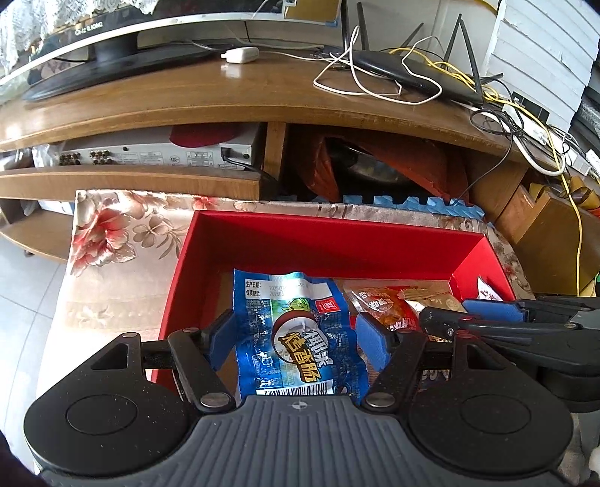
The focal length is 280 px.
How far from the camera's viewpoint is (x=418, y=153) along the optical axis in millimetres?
384

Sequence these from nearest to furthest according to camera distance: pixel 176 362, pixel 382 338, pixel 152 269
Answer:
pixel 176 362, pixel 382 338, pixel 152 269

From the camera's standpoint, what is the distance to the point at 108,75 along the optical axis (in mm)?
305

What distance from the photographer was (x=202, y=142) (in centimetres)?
29.8

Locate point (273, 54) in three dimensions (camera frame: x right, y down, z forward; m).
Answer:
(-0.048, -0.366, 0.421)

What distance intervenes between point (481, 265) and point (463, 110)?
26.8cm

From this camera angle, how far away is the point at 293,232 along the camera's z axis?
23.3 centimetres

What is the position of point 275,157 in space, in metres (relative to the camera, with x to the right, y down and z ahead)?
(-0.028, -0.111, 0.313)

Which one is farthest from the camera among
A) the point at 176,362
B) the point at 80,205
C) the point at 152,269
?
the point at 80,205

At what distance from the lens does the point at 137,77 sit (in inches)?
12.26

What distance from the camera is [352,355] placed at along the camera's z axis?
0.137m

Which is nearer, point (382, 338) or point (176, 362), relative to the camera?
point (176, 362)

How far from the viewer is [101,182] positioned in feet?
0.916

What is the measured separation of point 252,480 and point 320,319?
11.2 cm

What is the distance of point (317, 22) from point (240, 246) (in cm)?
37.3

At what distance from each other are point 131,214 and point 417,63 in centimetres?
52.3

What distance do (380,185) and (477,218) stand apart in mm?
167

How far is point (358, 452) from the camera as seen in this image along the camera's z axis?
44 millimetres

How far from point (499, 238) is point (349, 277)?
0.830 ft

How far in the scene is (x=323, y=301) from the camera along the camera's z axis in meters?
0.157

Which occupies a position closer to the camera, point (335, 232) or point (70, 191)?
point (335, 232)

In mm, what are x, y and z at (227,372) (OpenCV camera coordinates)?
(-56, 92, 199)
